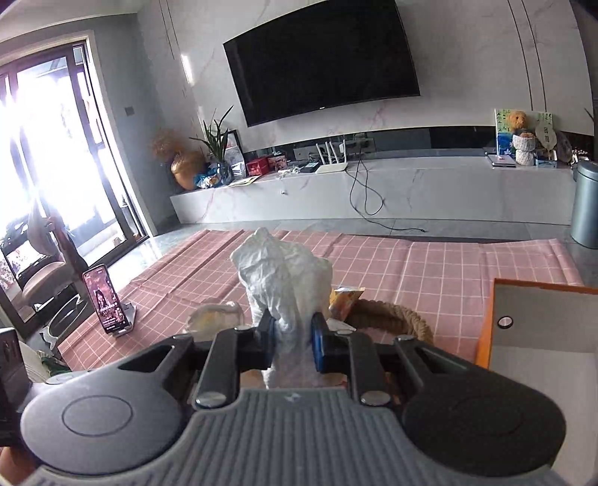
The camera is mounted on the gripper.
When the stand at x=130, y=315 and the small yellow packet at x=346, y=297 are compared by camera distance, the farther is the stand.
Relative to the camera, the point at x=429, y=295 sits at a depth of 427 mm.
In camera coordinates, the crumpled white tissue at x=284, y=277 has a depth of 143 mm.
The TV bench at x=375, y=184 has a depth from the camera of 1481 mm.
The front-to-back separation from the point at x=446, y=143 back to the point at x=224, y=153 is 649 mm.
The point at x=429, y=295 and the crumpled white tissue at x=284, y=277 sit about 370 mm from each other.
From where the picture was taken, the point at x=373, y=331 is about 397 mm away.
